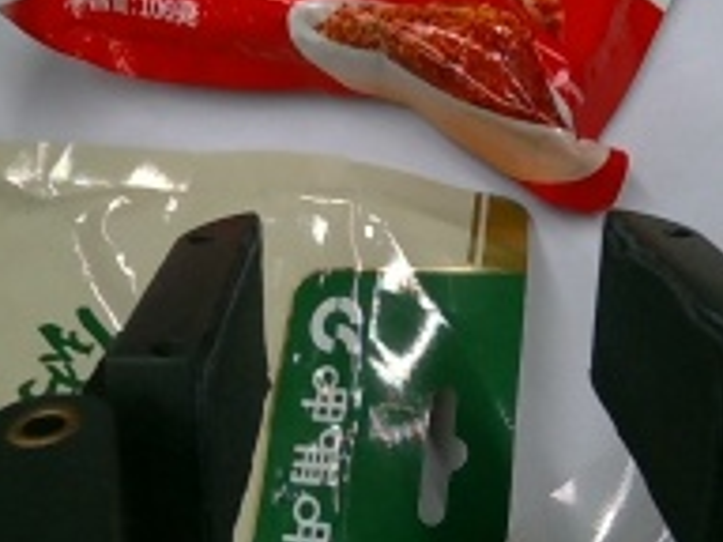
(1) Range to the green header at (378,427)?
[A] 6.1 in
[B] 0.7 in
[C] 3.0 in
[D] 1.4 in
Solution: A
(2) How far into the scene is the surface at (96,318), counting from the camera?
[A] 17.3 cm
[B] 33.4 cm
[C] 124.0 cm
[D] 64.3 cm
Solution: A
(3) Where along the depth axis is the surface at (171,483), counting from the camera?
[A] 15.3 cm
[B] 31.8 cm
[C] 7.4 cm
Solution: C
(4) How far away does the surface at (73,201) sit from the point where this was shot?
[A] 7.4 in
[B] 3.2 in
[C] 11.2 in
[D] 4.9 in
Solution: A
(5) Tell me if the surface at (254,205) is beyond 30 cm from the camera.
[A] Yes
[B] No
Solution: B
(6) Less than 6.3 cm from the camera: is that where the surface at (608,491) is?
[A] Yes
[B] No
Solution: B
